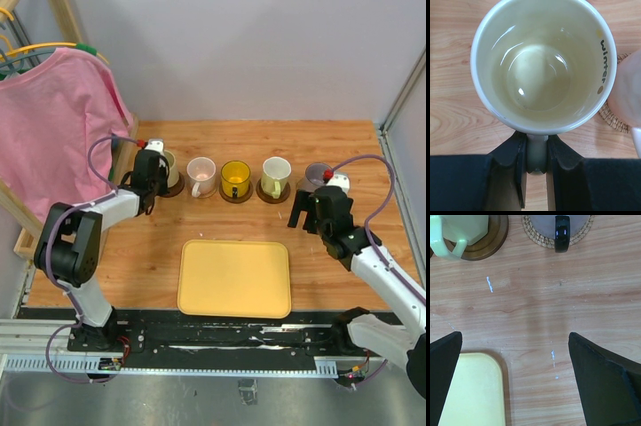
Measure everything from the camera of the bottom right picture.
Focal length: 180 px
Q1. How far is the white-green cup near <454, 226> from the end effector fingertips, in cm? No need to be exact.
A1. 15

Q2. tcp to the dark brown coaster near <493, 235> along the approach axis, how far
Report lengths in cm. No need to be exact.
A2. 18

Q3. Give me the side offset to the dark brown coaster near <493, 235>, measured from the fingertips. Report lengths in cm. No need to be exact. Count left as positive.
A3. 4

